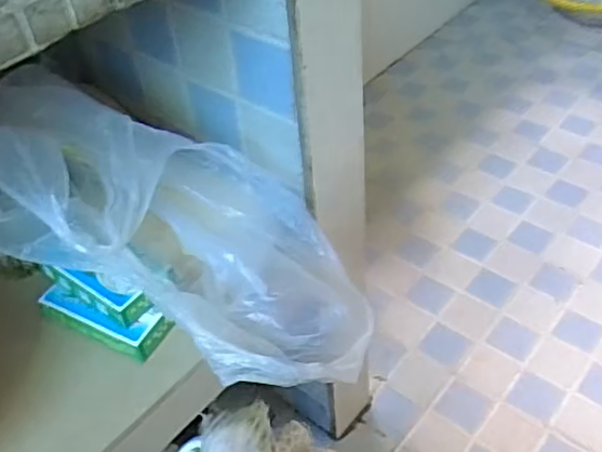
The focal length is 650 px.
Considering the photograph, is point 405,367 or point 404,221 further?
point 404,221

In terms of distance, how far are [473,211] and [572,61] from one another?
597mm

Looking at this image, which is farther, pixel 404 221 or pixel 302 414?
pixel 404 221

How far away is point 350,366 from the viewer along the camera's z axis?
506 mm

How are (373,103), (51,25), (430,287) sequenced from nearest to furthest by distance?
1. (51,25)
2. (430,287)
3. (373,103)

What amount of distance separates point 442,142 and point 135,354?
95.9 cm

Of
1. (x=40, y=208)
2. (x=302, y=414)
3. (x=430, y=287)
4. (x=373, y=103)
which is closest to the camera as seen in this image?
(x=40, y=208)

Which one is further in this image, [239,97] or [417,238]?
[417,238]

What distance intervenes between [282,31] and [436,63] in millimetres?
1175

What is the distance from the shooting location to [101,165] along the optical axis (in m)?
0.532

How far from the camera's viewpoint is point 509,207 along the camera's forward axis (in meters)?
1.221

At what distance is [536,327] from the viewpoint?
1.028m

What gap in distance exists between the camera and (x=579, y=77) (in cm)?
151.5

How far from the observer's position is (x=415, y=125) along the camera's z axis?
1.409 meters

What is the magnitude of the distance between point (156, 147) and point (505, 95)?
1131mm

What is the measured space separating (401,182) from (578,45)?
2.416 feet

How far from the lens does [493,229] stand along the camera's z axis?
1190mm

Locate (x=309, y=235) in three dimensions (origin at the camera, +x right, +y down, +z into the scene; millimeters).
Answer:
(8, 8, 572)

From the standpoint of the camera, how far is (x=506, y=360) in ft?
3.247

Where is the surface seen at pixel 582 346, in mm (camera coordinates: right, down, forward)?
(425, 182, 990)

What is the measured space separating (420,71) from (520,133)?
0.306 m

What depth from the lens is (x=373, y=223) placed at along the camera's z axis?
117.6 centimetres

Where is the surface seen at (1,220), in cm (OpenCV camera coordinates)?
(-24.2, -0.5, 52.3)
